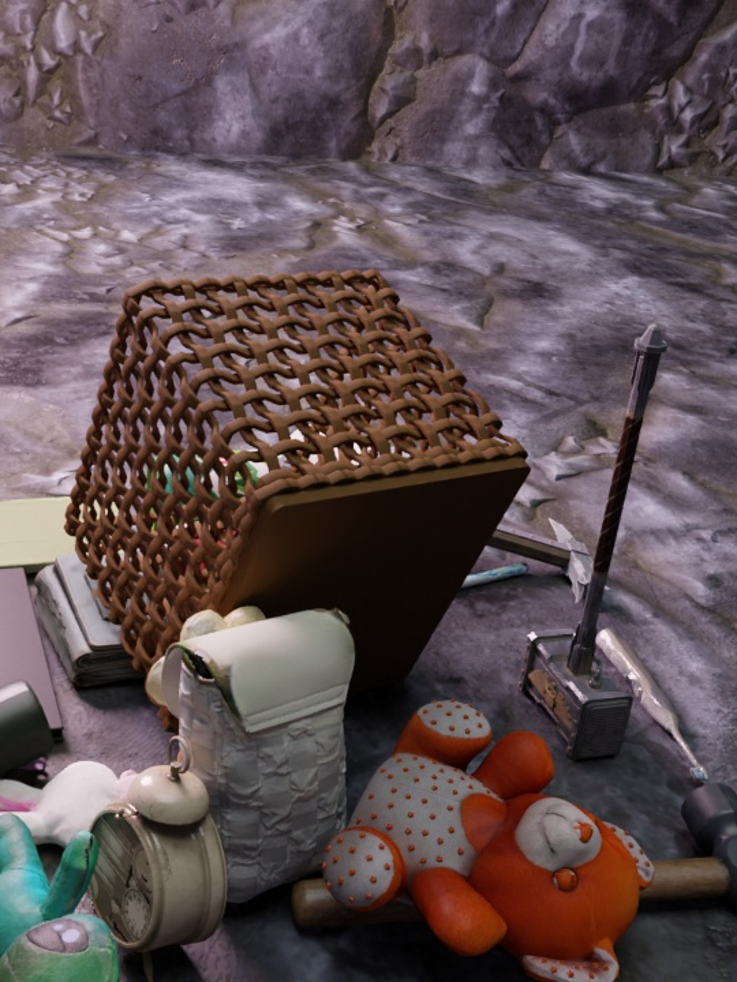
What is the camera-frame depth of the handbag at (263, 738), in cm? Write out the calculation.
Edge pixels: (250, 620), (250, 900)
True size across the view ~ 17.6 cm
Size in the image = 900 - 620 = 280 px
Focal length ~ 1250 px
Depth = focal length * true size / size in the image = 1250 * 17.6 / 280 = 78.6 cm
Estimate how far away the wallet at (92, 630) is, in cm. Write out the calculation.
Edge pixels: (58, 556), (122, 683)
True size across the view ~ 11.5 cm
Size in the image = sqrt((122 - 58)**2 + (683 - 556)**2) = 142 px
Depth = focal length * true size / size in the image = 1250 * 11.5 / 142 = 101.2 cm
